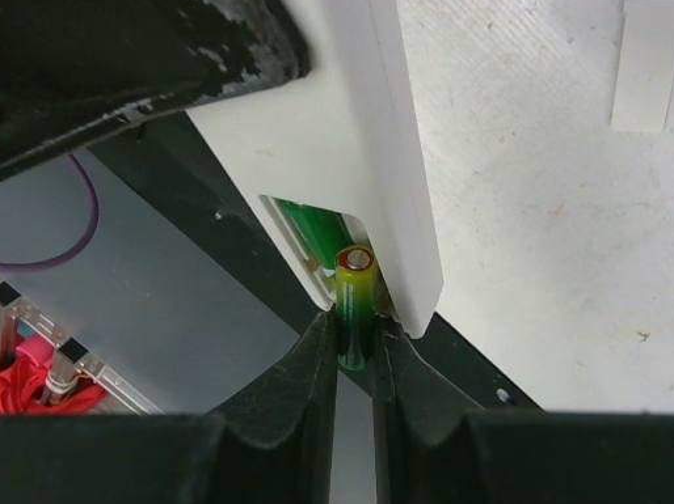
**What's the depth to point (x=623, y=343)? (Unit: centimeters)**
32.4 centimeters

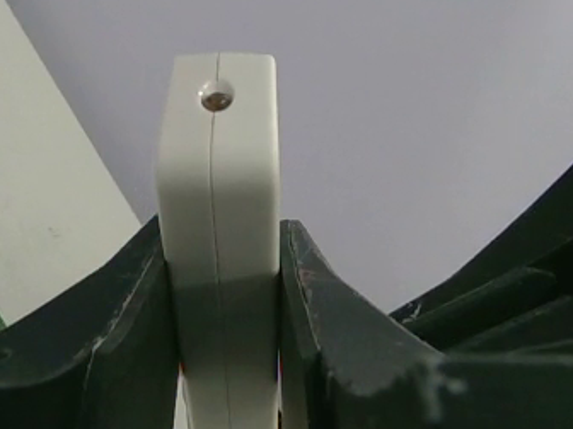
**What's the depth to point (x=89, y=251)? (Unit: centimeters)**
64.9 centimeters

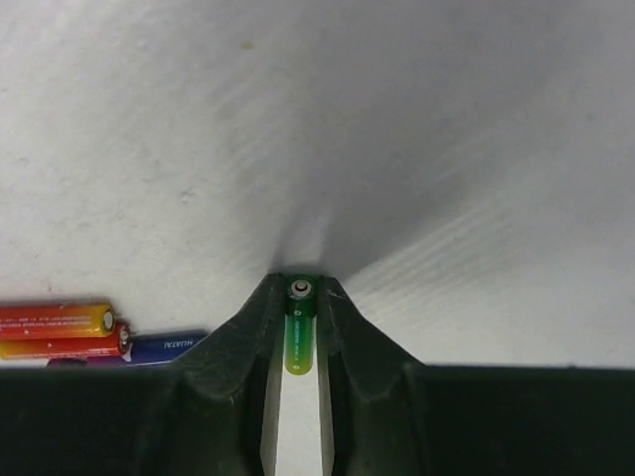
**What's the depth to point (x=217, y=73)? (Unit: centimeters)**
10.1 centimeters

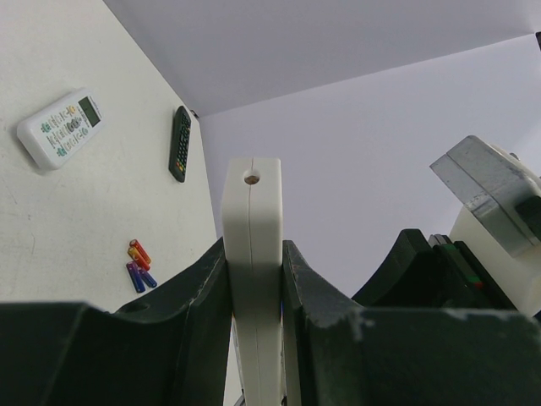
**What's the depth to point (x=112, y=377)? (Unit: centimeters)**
4.2 centimeters

